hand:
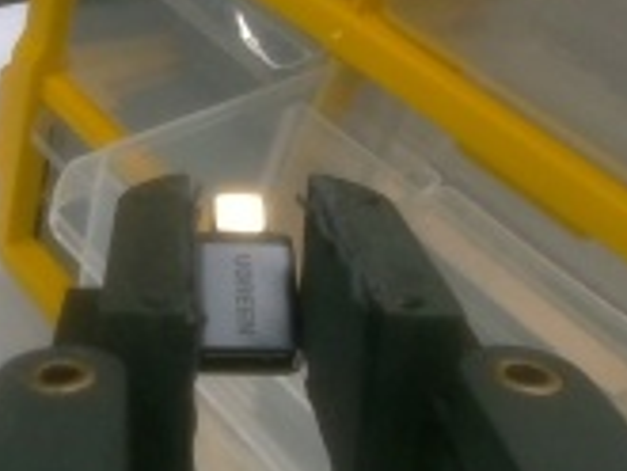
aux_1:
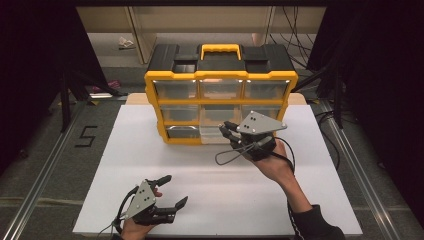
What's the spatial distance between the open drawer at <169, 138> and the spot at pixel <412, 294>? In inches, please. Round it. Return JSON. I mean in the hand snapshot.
{"estimate_in": 5}
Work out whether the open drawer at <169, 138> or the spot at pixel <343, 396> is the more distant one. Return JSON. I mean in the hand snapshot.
{"estimate": "open drawer at <169, 138>"}
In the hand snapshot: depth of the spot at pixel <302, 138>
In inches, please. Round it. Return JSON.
{"estimate_in": 9}
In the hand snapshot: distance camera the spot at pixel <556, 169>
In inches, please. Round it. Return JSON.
{"estimate_in": 8}
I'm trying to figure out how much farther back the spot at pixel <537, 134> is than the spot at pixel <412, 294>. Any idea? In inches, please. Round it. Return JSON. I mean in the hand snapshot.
{"estimate_in": 5}
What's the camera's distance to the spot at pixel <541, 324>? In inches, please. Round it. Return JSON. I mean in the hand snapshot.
{"estimate_in": 9}
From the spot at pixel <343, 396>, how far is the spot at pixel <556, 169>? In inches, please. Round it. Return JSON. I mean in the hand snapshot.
{"estimate_in": 5}
